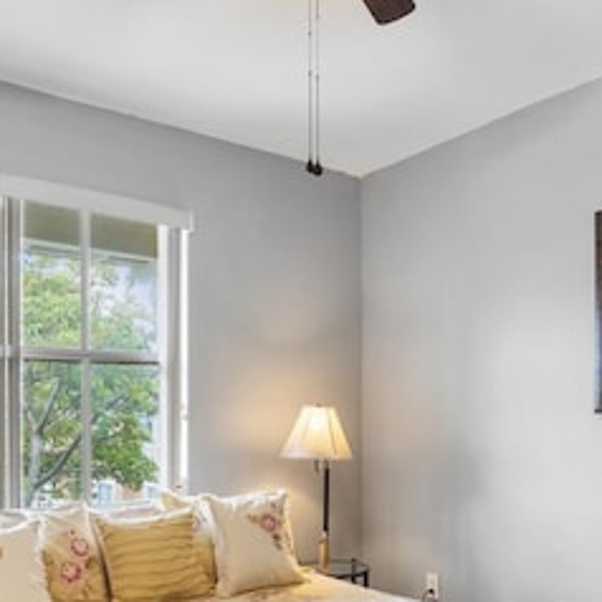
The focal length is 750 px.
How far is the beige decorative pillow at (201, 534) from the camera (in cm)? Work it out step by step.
Edge pixels: (163, 491), (215, 586)
Actual size ≈ 42.3 cm
Size in the image = sqrt((215 - 163)^2 + (586 - 491)^2) = 108 px
Depth = focal length * actual size / size in the image = 750 * 42.3 / 108 = 293.7 cm
